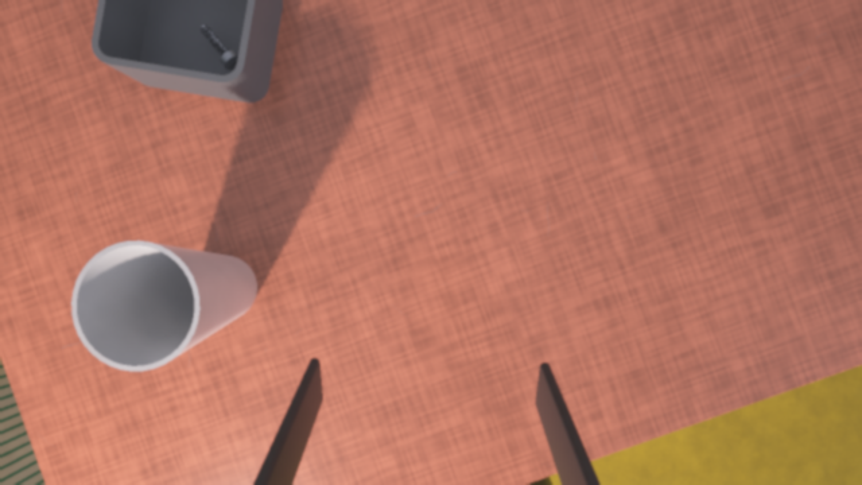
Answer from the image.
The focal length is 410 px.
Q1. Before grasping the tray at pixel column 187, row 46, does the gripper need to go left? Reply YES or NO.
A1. YES

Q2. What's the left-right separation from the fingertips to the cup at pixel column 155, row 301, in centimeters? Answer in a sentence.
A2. The left/right gap between the gripper fingers and the cup at pixel column 155, row 301 measures 20.5 centimeters to the left.

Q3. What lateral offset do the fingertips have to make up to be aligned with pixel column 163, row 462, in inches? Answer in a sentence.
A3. Measured sideways from the fingers, the position of pixel column 163, row 462 is 9.0 inches to the left.

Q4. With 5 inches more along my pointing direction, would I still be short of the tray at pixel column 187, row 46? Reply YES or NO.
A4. YES

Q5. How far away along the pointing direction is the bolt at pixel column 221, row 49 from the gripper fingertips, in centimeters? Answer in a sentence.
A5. Ignoring sideways offset, the bolt at pixel column 221, row 49 is ahead of the fingertips along the gripper's axis by 26.5 centimeters.

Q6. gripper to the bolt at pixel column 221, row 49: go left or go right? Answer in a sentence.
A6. The side of the gripper that the bolt at pixel column 221, row 49 is on is the left.

